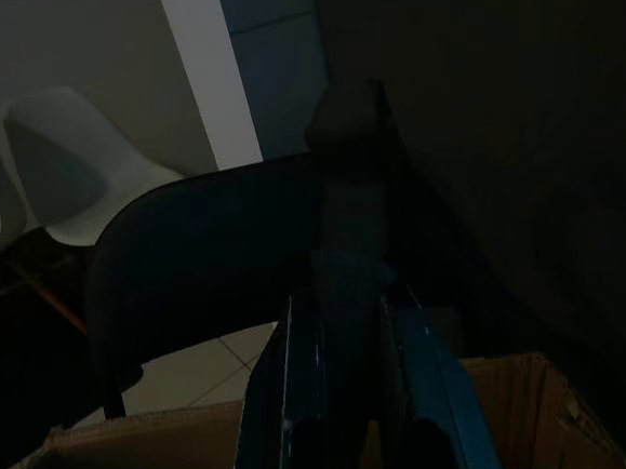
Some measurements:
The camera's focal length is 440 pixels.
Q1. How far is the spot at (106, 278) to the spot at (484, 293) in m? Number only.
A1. 0.405

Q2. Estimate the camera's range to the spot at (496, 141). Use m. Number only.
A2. 0.407

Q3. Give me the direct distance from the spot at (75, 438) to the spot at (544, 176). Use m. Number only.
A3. 0.469

